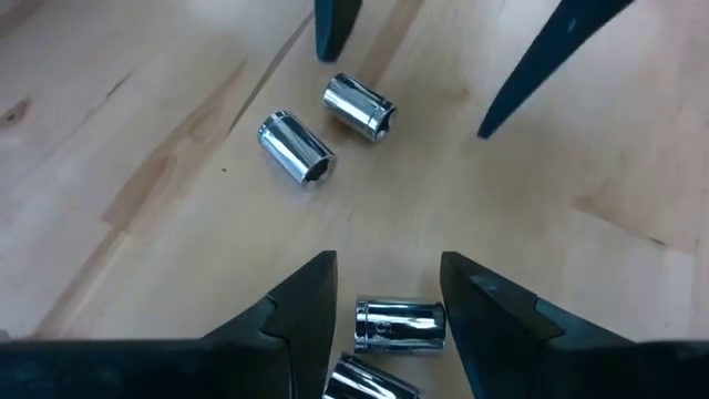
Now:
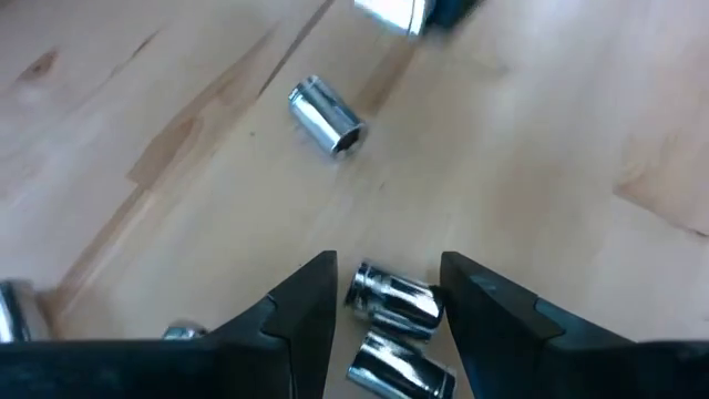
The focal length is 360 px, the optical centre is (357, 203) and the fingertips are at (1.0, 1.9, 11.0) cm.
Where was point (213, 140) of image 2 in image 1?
[186, 177]
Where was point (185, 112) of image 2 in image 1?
[158, 151]
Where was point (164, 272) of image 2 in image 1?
[141, 309]
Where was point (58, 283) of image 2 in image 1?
[35, 328]
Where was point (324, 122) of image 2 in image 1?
[293, 154]
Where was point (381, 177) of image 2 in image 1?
[351, 206]
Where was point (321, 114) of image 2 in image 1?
[291, 147]
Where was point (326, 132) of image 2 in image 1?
[296, 164]
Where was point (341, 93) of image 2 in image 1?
[308, 125]
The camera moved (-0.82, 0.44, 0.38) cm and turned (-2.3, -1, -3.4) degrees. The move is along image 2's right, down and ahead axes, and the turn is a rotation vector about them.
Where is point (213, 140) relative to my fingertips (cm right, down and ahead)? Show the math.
Same point in image 1: (186, 177)
Lens distortion: small
With the camera's turn undone = (186, 177) rotated by (2.3, 1, 3.4) degrees = (195, 153)
Disparity in x = 195 - 213 = -18 px
Pixels from centre = 195 - 357 = -162 px
Depth = (focal length * move right - pixels from centre * move ahead) / disparity = (360 * (-0.82) - (-162) * 0.38) / (-18) = (-295.2 - (-61.56)) / (-18) = -233.64 / (-18) = 13.0 cm
Right of the camera = (x - centre x) * depth / focal length = (213 - 357) * 13.0 / 360 = -5.2 cm
Down from the camera = (y - centre y) * depth / focal length = (140 - 203) * 13.0 / 360 = -2.3 cm
Offset = (right, down, depth) - fingertips = (-5.2, -2.3, 13.0) - (1.0, 1.9, 11.0) = (-6.2, -4.2, 2.0) cm
If I closed now, would that point be between the fingertips? no
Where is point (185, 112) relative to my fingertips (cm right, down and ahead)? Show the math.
Same point in image 1: (158, 151)
Lens distortion: small
With the camera's turn undone = (158, 151) rotated by (2.3, 1, 3.4) degrees = (169, 125)
Disparity in x = 169 - 185 = -16 px
Pixels from centre = 169 - 357 = -188 px
Depth = (focal length * move right - pixels from centre * move ahead) / disparity = (360 * (-0.82) - (-188) * 0.38) / (-16) = (-295.2 - (-71.44)) / (-16) = -223.76 / (-16) = 14.0 cm
Right of the camera = (x - centre x) * depth / focal length = (185 - 357) * 14.0 / 360 = -6.7 cm
Down from the camera = (y - centre y) * depth / focal length = (112 - 203) * 14.0 / 360 = -3.5 cm
Offset = (right, down, depth) - fingertips = (-6.7, -3.5, 14.0) - (1.0, 1.9, 11.0) = (-7.7, -5.4, 3.0) cm
If I closed now, would that point be between the fingertips? no
